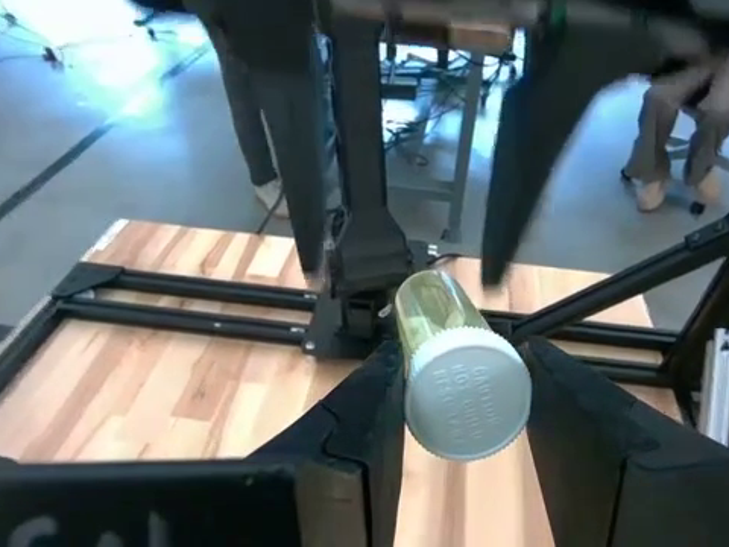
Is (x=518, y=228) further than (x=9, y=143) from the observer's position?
No

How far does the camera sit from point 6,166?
8.123 ft

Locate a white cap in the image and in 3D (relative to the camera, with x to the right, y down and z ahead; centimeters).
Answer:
(468, 398), at (2.0, 2.4, 9.3)

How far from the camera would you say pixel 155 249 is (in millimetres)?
719

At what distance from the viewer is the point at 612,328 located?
565mm

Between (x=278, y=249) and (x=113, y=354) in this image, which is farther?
(x=278, y=249)

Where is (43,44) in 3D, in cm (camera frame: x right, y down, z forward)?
(-217.0, -155.5, 356.6)

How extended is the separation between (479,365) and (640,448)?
0.122 ft

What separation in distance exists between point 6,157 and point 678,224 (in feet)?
10.299

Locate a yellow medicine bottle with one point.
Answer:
(439, 321)

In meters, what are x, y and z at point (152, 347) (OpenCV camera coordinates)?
(-0.242, 0.085, 0.592)

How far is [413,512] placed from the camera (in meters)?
0.441

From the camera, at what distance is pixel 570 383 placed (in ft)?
0.257

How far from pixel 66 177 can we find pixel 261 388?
7.604 ft

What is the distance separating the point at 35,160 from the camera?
8.236 feet

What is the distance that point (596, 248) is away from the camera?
6.257 feet

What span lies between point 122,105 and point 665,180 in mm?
2900

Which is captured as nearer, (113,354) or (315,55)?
(315,55)

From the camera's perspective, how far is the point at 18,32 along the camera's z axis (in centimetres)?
373.5
